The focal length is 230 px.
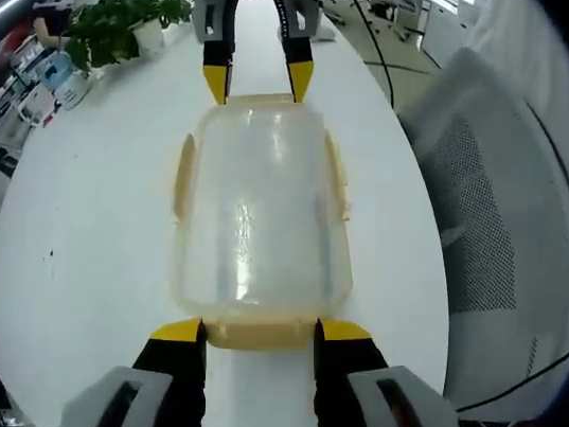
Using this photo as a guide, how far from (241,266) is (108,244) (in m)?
0.215

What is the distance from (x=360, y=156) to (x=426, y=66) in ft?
8.428

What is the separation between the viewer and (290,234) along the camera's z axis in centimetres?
18.1

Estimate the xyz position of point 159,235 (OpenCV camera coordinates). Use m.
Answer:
(-0.149, 0.027, 0.238)

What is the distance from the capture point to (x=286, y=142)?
0.686ft

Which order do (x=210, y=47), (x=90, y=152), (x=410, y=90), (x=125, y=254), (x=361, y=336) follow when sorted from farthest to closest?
(x=410, y=90)
(x=90, y=152)
(x=125, y=254)
(x=210, y=47)
(x=361, y=336)

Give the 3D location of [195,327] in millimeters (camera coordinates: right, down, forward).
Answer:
(-42, 55, 91)

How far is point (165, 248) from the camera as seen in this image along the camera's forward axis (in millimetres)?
232

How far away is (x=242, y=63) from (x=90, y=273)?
1.496ft

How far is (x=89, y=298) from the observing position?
205mm

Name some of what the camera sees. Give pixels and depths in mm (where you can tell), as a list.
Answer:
- white table [93,245]: 235 mm
- potted plant [125,17]
- clear plastic food container [261,218]

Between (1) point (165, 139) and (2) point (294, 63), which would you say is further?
(1) point (165, 139)

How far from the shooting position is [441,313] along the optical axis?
0.189m

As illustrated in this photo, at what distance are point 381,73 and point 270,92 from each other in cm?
186.2

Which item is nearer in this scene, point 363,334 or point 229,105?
point 363,334

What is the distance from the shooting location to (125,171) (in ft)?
0.921

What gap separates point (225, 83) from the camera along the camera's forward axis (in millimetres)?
165

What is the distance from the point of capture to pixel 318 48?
0.385 metres
